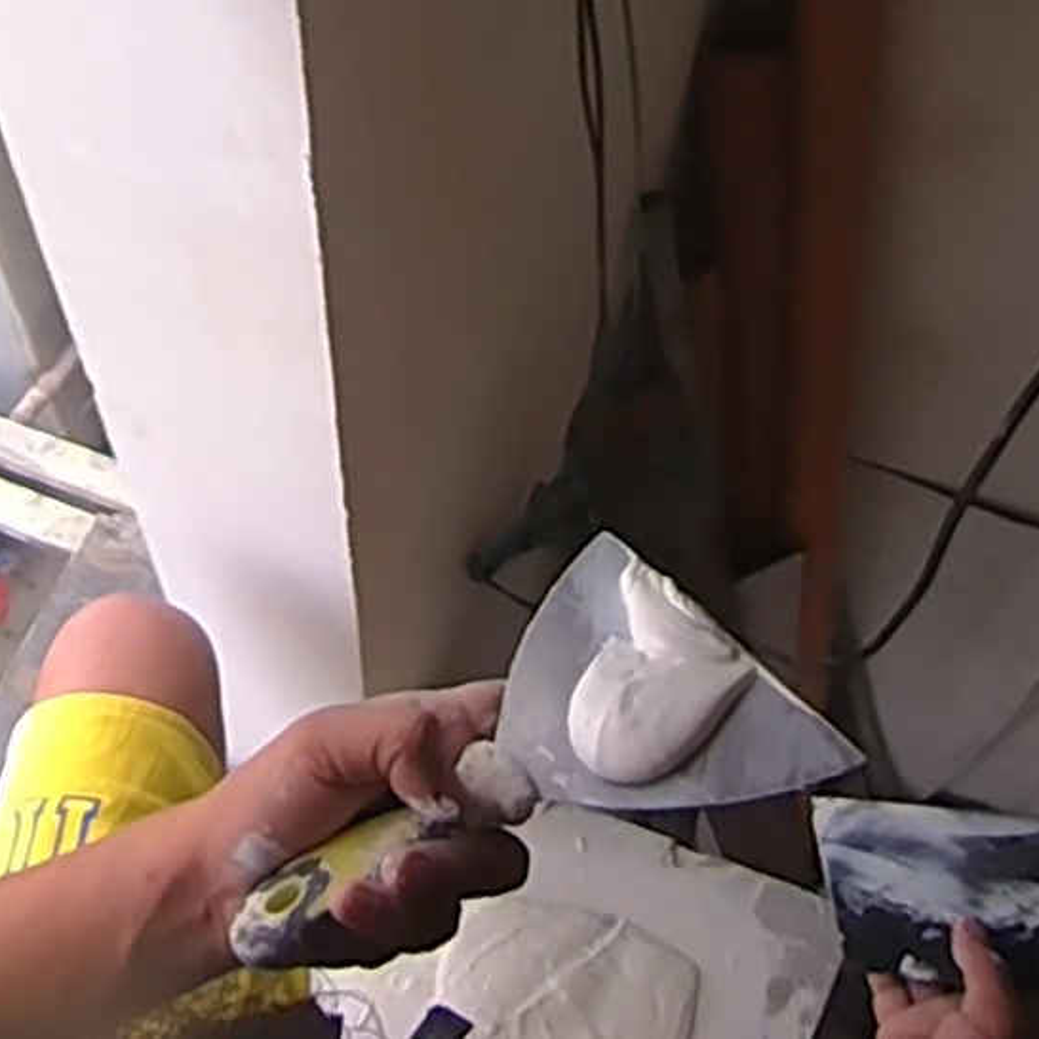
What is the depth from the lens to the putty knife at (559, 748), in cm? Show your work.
Edges: (235, 956), (851, 740)
Physical size parallel to the image plane ≈ 23.7 cm
Apparent size = √((851 - 235)² + (956 - 740)²) = 653 px
Focal length ≈ 1230 px
Distance = focal length × physical size / apparent size = 1230 × 23.7 / 653 = 44.6 cm
